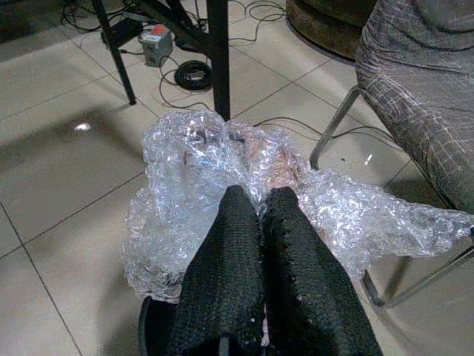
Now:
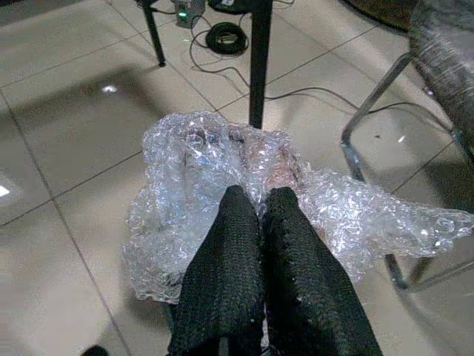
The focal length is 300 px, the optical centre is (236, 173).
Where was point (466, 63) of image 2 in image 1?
[405, 94]
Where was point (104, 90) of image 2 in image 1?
[77, 128]
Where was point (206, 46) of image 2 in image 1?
[175, 83]
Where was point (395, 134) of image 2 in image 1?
[358, 156]
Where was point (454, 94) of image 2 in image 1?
[398, 122]
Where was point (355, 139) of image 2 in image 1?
[323, 163]
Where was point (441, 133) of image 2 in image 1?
[399, 153]
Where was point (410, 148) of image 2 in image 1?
[374, 168]
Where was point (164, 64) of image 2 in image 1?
[134, 102]
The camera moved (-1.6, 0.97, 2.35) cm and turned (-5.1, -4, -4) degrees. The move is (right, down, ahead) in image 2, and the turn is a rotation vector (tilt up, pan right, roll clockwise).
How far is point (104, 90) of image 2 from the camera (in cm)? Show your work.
In image 1: (77, 128)
Lens distortion: small
Without the rotation = (77, 128) rotated by (5.1, 4, 4) degrees = (105, 92)
Disparity in y = 92 − 90 = 2 px, too small to triangulate
Depth by eye ≈ 100.8 cm
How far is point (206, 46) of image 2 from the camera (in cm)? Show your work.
In image 1: (175, 83)
Lens distortion: small
Without the rotation = (175, 83) rotated by (5.1, 4, 4) degrees = (202, 51)
Disparity in y = 51 − 46 = 5 px, too small to triangulate
Depth by eye ≈ 112.4 cm
